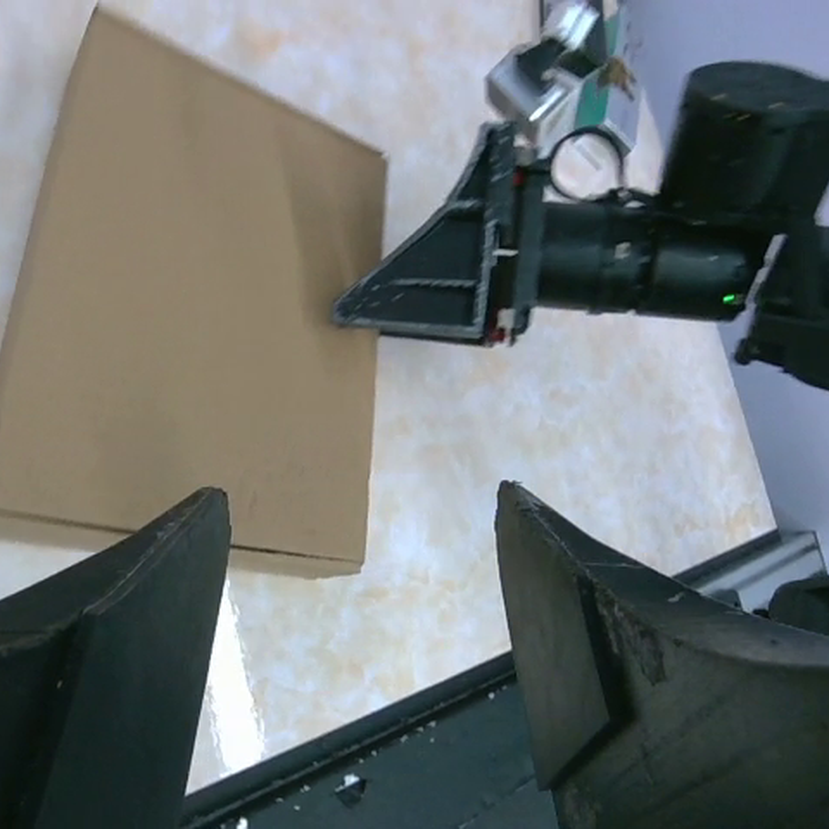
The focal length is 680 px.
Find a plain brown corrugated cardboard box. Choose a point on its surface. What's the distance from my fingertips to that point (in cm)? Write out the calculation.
Where the fingertips would meet: at (360, 502), depth ≈ 14.9 cm
Plain brown corrugated cardboard box: at (177, 361), depth ≈ 30.9 cm
Forward = object depth - fingertip depth = 30.9 - 14.9 = 16.0 cm
Right of the fingertips ≈ -8.3 cm
Down from the fingertips ≈ -4.4 cm
Straight-line distance = sqrt(forward^2 + right^2 + down^2) = sqrt(16.0^2 + (-8.3)^2 + (-4.4)^2) = 18.6 cm
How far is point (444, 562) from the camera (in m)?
0.456
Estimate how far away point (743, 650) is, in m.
0.061
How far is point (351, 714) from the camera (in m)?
0.391
